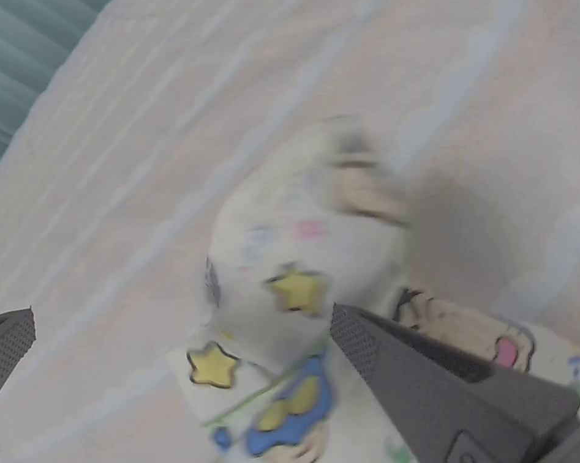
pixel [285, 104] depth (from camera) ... 7.3 in
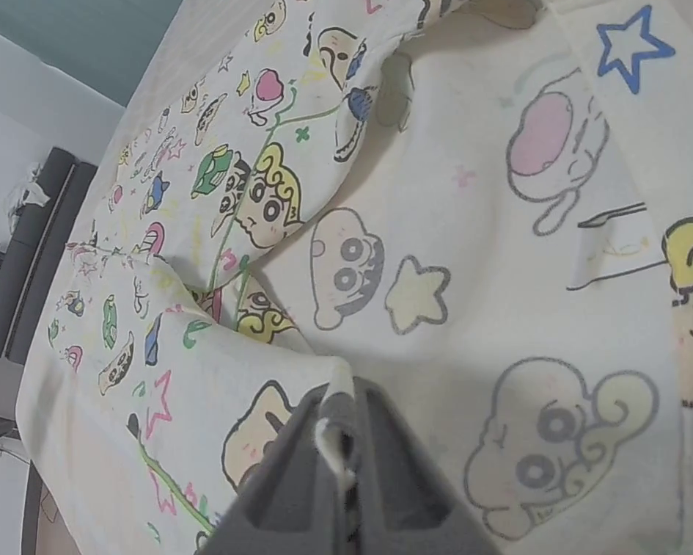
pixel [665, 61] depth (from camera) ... 2.8 in
